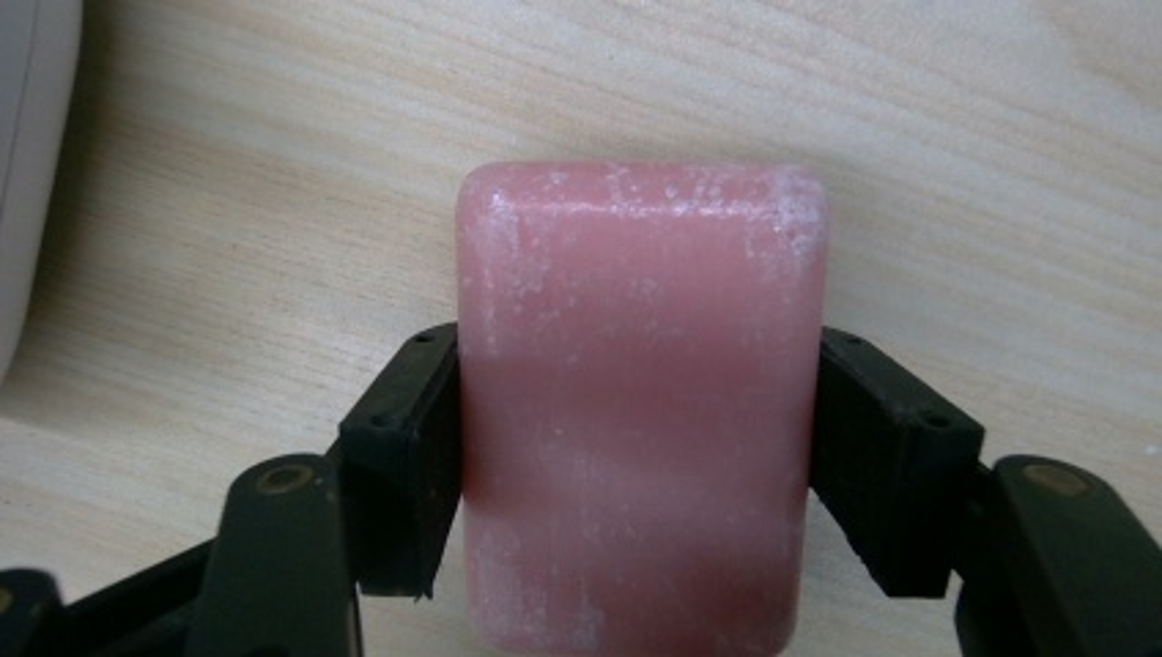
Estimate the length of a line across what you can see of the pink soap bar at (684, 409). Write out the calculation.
Actual span: about 4.6 cm
Edges: (463, 406), (808, 412)
Apparent span = sqrt((808 - 463)^2 + (412 - 406)^2) = 345 px
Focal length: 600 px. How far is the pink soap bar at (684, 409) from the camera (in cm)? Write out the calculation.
Distance from the camera = focal length * actual span / apparent span = 600 * 4.6 / 345 = 8.0 cm
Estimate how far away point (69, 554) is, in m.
0.127
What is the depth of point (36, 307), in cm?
11.9
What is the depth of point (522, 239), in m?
0.074
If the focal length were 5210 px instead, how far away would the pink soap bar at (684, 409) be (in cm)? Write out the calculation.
Distance from the camera = focal length * actual span / apparent span = 5210 * 4.6 / 345 = 69.5 cm
